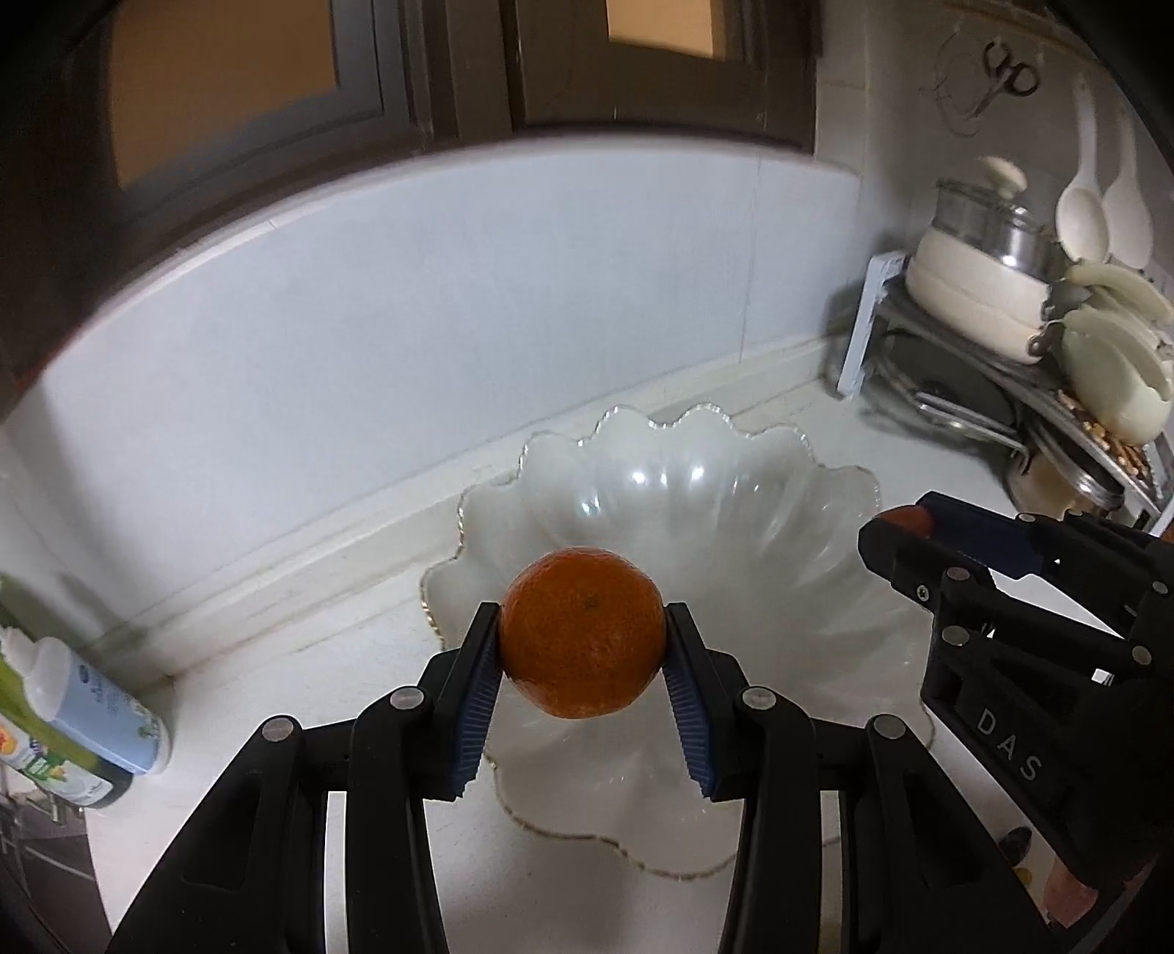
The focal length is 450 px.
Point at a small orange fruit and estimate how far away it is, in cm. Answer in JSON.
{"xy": [580, 627], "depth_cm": 9.7}
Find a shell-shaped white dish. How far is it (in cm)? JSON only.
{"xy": [735, 521], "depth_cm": 30.6}
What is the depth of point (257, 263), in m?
0.16
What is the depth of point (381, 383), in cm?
24.0
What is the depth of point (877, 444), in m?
0.38
